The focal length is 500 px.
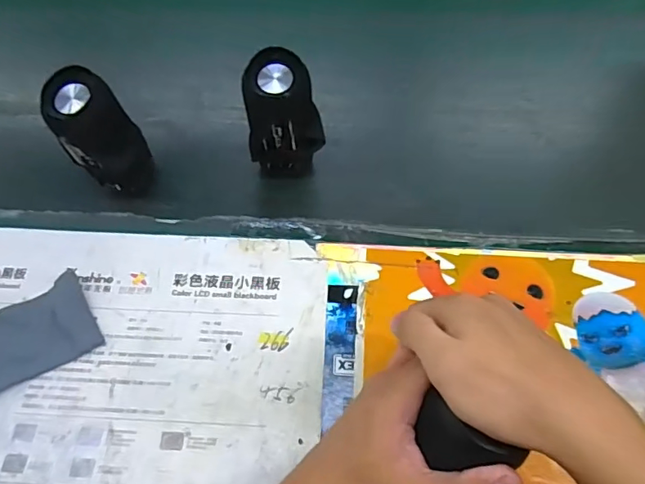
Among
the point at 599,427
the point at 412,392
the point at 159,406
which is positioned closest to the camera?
the point at 599,427

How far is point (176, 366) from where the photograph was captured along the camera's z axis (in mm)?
466

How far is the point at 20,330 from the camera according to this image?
1.568ft

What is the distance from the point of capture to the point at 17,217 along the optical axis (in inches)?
21.07

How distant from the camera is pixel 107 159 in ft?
1.66

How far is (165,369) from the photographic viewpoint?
46.5cm

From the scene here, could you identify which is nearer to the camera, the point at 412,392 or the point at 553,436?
the point at 553,436

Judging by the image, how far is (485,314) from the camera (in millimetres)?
307

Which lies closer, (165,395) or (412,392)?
(412,392)

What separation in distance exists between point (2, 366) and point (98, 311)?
94 millimetres

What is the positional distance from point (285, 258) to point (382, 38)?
0.68 metres

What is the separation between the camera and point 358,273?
0.51 m

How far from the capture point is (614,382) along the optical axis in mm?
454

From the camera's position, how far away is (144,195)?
22.48 inches

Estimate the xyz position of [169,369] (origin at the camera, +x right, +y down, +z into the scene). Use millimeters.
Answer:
(-142, 118, 465)

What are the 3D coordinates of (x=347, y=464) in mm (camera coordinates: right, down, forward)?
(16, 143, 327)

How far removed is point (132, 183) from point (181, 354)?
202 mm

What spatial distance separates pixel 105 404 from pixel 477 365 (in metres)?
0.34

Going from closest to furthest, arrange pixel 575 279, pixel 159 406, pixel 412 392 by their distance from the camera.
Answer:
pixel 412 392, pixel 159 406, pixel 575 279

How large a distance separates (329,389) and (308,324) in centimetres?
6.4

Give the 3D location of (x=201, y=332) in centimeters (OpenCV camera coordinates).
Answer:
(-11.7, 8.7, 48.2)

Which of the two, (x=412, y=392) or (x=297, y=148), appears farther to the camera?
(x=297, y=148)

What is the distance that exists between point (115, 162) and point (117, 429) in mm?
260
